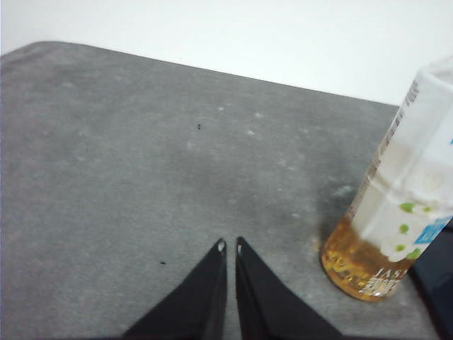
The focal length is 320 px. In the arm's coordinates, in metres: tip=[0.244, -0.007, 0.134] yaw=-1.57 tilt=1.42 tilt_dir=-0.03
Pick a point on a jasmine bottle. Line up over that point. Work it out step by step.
Jasmine bottle: pixel (393, 213)
Where the gripper would land: below the picture
Error right in the picture ≈ 0.113 m
Error up in the picture ≈ 0.080 m
Picture right, in the arm's axes = (cos(yaw), sin(yaw)) = (cos(-1.57), sin(-1.57)) = (0.001, -1.000)
Picture up, in the arm's axes = (-sin(yaw), cos(yaw)) = (1.000, 0.001)
Move = error right × picture right + error up × picture up = 0.113 × (0.001, -1.000) + 0.080 × (1.000, 0.001) = (0.080, -0.113) m
Goal = tip + move = (0.244, -0.007) + (0.080, -0.113) = (0.324, -0.120) m
Distance to move = √(0.080² + (-0.113)²) = 0.138 m
Already lined up (within 0.02 m)? 0.138 ≥ 0.02, so no
